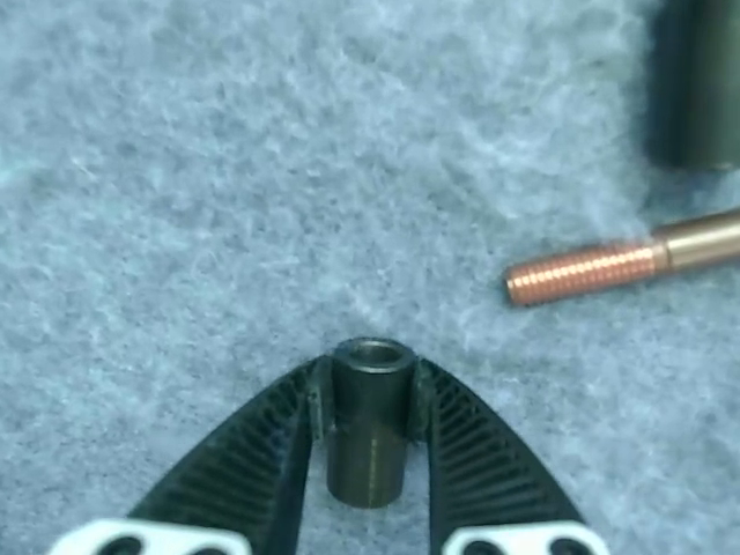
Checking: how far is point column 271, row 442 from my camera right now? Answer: about 9.8 centimetres
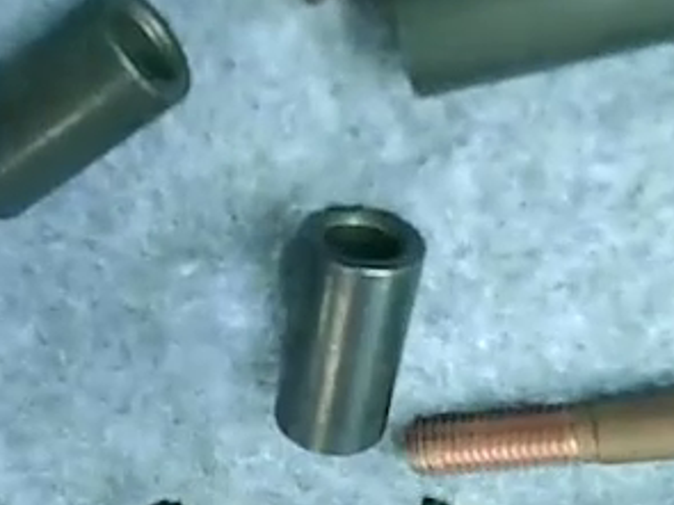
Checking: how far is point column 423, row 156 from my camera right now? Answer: about 14.5 centimetres
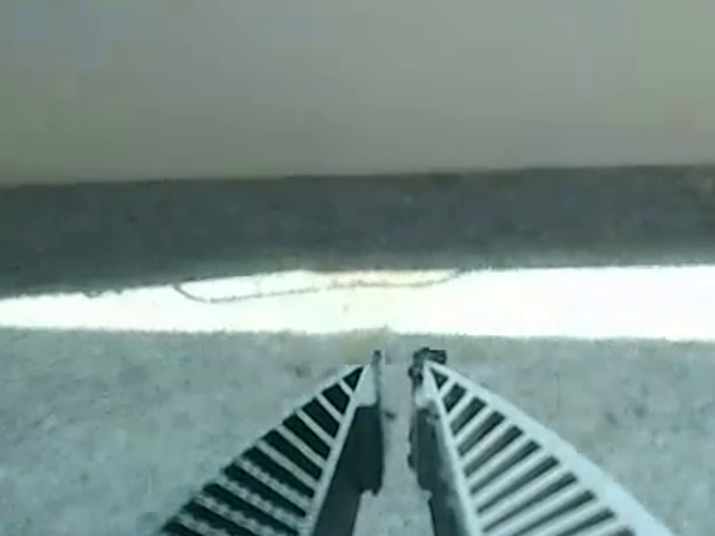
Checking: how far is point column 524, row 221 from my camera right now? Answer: about 47.1 centimetres
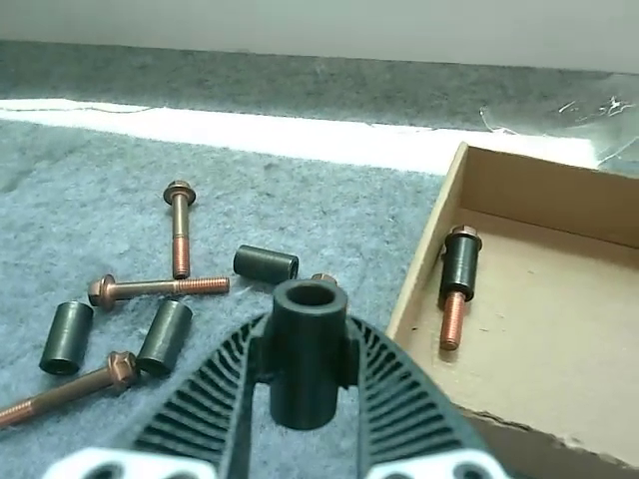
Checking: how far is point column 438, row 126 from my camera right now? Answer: about 36.4 centimetres
